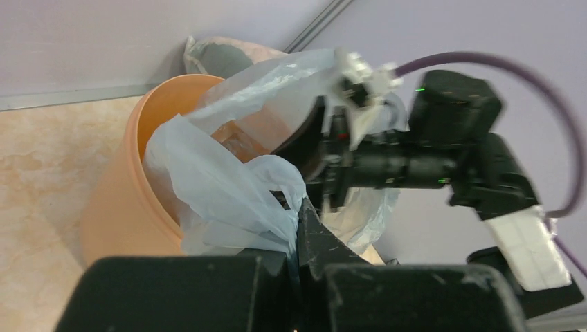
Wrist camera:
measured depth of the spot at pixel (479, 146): 12 inches
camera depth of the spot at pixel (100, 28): 17 inches
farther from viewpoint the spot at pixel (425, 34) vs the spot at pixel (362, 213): the spot at pixel (425, 34)
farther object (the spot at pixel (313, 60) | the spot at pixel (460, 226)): the spot at pixel (460, 226)
